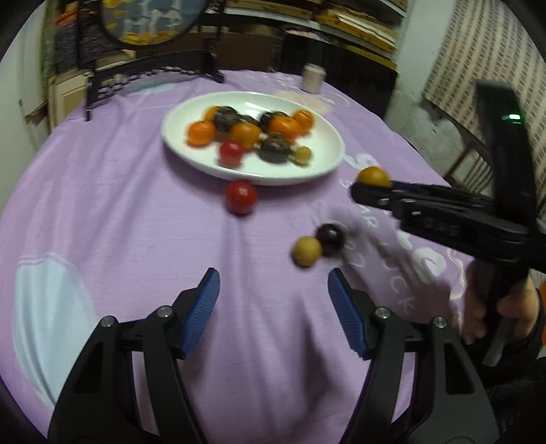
the tan fruit at column 306, row 251 camera distance: 6.6 in
straight-line distance the tan fruit at column 306, row 251 to the red fruit at column 241, row 197: 2.9 in
depth reading for the dark fruit at column 330, row 237: 7.1 in
camera depth of the pale jar at column 312, row 78: 20.2 in
estimated depth of the red fruit at column 241, row 197: 7.3 in
foreground pick, the surface at column 283, row 123 vs the surface at column 245, row 366: the surface at column 245, row 366
